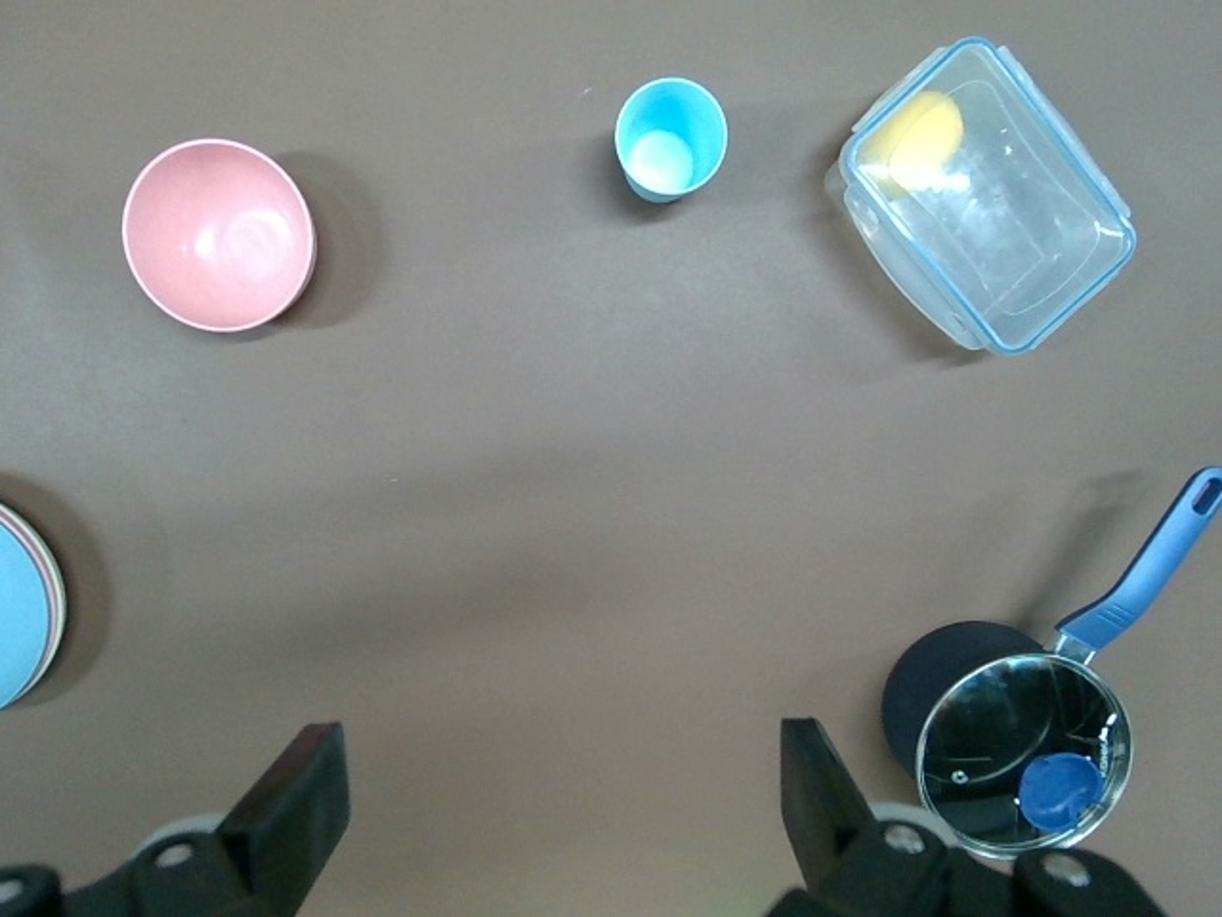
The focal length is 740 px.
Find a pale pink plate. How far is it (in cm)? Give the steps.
Position in the image: (218, 228)
Opposite edges: (135, 276), (301, 193)
Span in pixels = sqrt((301 - 135)^2 + (276 - 193)^2) = 186 px
Actual span: about 13.7 cm
Depth = focal length * actual span / span in pixels = 740 * 13.7 / 186 = 54.5 cm
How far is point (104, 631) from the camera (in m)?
0.62
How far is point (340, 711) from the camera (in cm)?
63.7
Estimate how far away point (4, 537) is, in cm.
57.7
